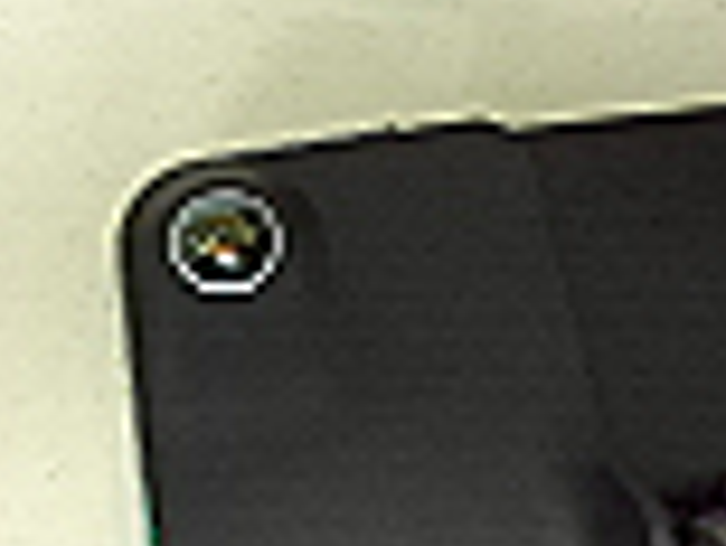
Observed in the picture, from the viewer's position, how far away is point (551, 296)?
0.450 m

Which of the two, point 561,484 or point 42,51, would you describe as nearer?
point 561,484

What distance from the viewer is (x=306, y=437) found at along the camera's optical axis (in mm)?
432

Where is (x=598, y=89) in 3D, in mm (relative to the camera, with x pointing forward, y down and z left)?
(815, -182, -232)

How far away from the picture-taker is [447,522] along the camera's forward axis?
1.363 ft

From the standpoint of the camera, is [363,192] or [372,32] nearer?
[363,192]

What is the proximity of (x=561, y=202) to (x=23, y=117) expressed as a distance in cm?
47.5

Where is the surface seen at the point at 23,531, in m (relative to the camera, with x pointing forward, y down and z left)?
(0.693, 0.191, 0.243)

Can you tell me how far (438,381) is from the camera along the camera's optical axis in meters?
0.438

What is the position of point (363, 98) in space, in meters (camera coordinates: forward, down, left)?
(0.791, -0.159, -0.003)

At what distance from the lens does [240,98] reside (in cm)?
78.0

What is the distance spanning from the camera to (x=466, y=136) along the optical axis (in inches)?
18.88

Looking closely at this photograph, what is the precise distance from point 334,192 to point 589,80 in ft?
1.466

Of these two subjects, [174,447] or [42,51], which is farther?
[42,51]

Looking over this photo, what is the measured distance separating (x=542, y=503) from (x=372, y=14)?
540 mm

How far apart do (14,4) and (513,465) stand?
608 mm

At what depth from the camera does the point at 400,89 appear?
79.6 centimetres

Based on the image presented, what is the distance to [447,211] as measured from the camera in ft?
1.528

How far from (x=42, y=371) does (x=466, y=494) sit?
420 mm

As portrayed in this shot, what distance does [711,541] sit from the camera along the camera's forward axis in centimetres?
35.3

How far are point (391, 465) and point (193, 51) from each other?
48.9 centimetres
